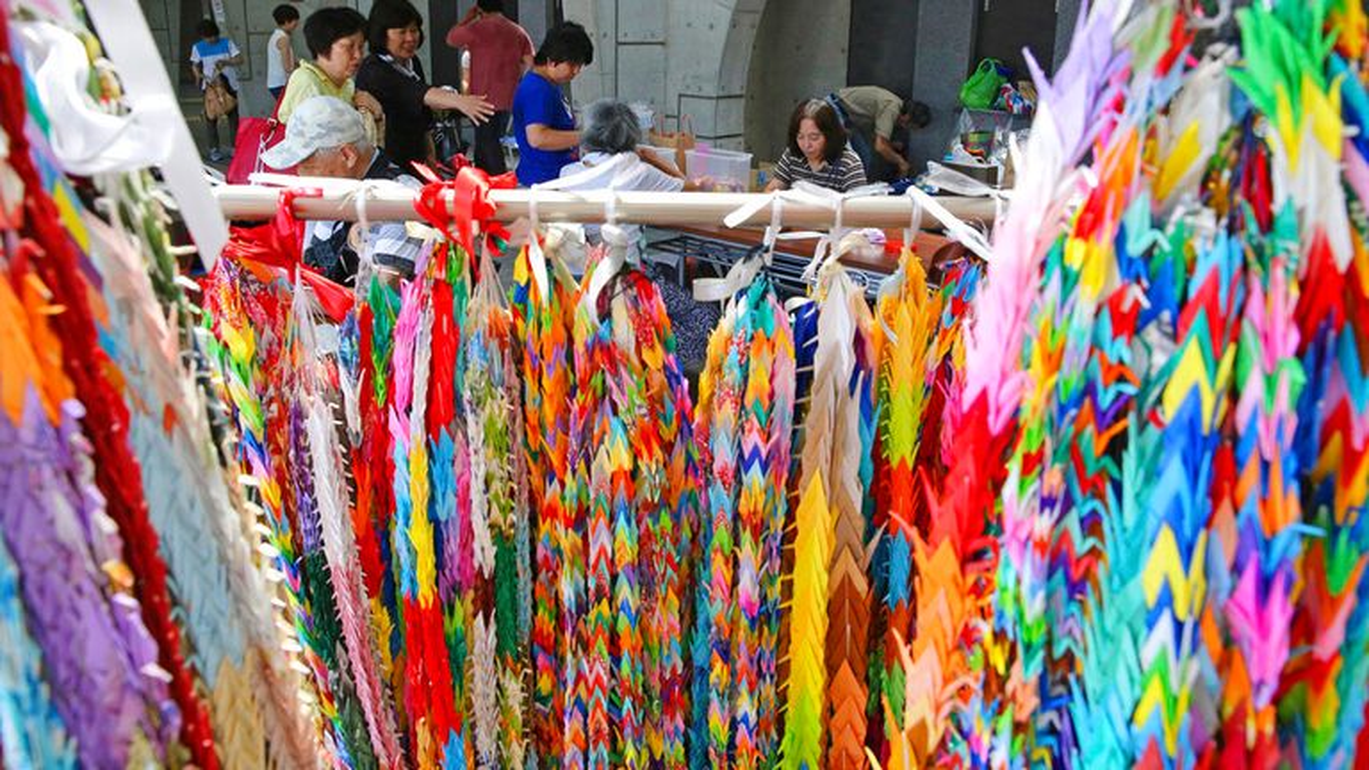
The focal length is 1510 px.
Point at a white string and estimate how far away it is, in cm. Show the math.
Position in the image: (535, 245)
Endpoints: (530, 188), (541, 296)
Size in the image = √((541 − 530)² + (296 − 188)²) = 109 px
Physical size ≈ 14.0 cm
Depth = focal length × physical size ÷ size in the image = 1510 × 14.0 ÷ 109 = 193.9 cm
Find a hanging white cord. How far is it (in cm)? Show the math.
Position in the image: (610, 255)
Endpoints: (592, 307), (615, 193)
Size in the image = √((615 − 592)² + (307 − 193)²) = 116 px
Physical size ≈ 15.1 cm
Depth = focal length × physical size ÷ size in the image = 1510 × 15.1 ÷ 116 = 196.6 cm
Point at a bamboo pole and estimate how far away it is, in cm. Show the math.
Position in the image: (599, 205)
Endpoints: (220, 200), (990, 216)
Size in the image = √((990 − 220)² + (216 − 200)²) = 770 px
Physical size ≈ 99.5 cm
Depth = focal length × physical size ÷ size in the image = 1510 × 99.5 ÷ 770 = 195.1 cm
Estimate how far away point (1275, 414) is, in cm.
126.3
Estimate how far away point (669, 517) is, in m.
2.045
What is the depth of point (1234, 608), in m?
1.294
